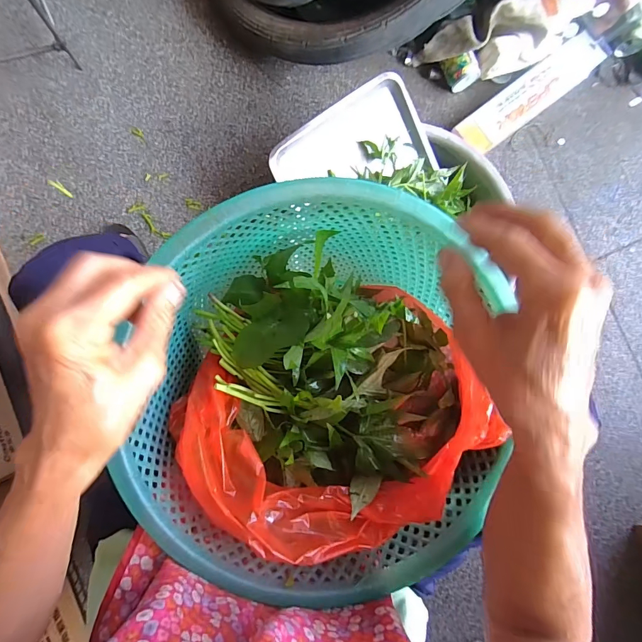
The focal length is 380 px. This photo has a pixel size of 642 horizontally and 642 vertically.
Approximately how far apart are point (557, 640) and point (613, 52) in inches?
43.30

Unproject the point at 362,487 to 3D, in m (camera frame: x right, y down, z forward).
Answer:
(0.037, 0.152, 0.351)

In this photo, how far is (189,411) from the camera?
34.2 cm

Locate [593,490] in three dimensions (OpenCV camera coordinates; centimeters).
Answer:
(58.9, 36.9, 85.8)

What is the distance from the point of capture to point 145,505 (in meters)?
0.298

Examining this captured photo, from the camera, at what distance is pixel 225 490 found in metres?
0.321

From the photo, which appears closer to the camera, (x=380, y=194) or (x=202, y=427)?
(x=380, y=194)

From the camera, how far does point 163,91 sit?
73.9cm

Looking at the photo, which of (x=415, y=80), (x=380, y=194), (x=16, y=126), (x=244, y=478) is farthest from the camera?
(x=415, y=80)

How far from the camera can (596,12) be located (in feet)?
2.657

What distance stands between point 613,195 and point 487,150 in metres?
0.309

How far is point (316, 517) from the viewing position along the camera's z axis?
331mm

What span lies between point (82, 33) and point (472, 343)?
934 millimetres

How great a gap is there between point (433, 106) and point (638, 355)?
0.711 m

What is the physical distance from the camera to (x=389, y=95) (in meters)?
0.646

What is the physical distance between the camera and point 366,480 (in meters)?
0.357

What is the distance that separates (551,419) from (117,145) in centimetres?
82.9

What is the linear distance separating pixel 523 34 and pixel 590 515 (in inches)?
39.66

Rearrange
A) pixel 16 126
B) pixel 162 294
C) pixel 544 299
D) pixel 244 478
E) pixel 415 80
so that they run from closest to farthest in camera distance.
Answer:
pixel 544 299 < pixel 162 294 < pixel 244 478 < pixel 16 126 < pixel 415 80

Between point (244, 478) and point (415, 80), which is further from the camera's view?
point (415, 80)

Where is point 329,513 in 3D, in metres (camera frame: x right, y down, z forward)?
(0.006, 0.168, 0.333)

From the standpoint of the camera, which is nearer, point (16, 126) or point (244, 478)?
point (244, 478)

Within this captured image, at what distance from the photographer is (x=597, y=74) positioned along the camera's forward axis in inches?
34.52
